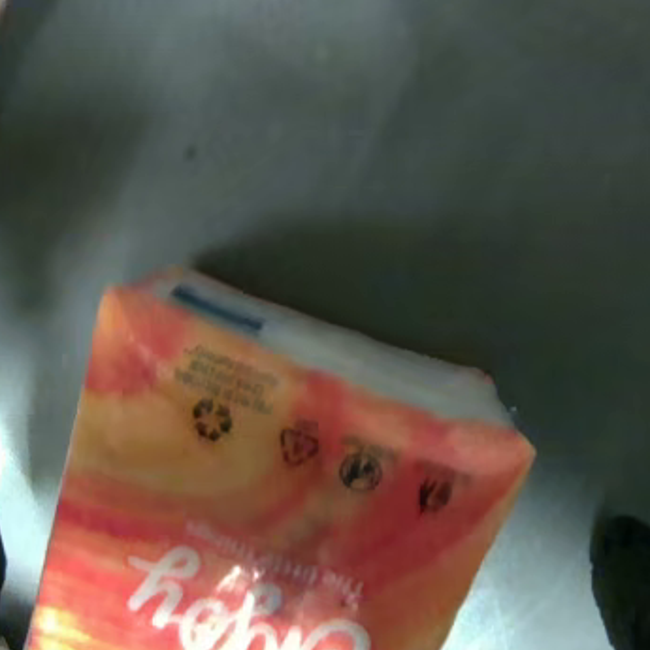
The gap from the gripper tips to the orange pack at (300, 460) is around 0.03 m.
